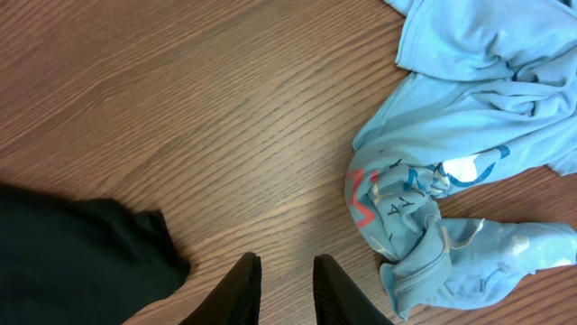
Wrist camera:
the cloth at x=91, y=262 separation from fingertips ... 14 in
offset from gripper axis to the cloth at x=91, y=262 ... left 9 in and down 7 in
